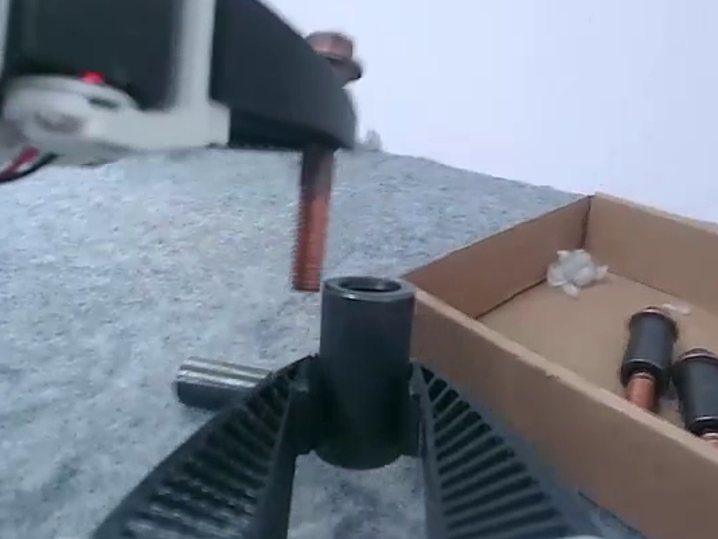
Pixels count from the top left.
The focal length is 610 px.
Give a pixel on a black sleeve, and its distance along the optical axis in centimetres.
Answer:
365,358, 11.7 cm
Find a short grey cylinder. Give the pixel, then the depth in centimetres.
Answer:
222,381, 21.5 cm
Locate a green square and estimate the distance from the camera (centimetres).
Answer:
not in frame
